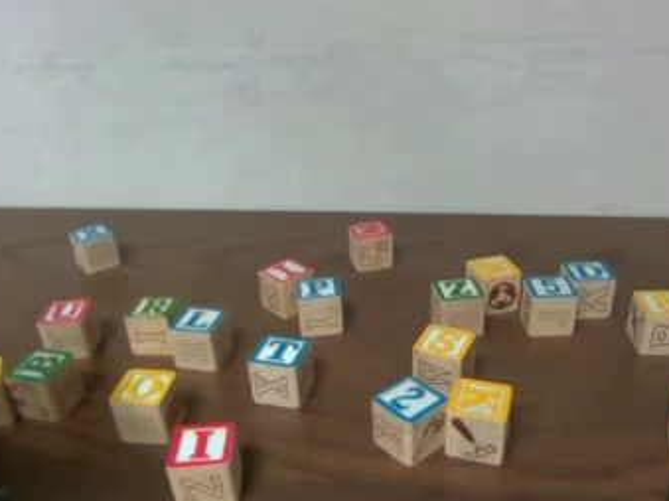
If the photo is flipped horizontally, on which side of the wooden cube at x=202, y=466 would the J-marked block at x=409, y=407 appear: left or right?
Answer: left
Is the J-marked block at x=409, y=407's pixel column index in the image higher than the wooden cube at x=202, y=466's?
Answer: yes
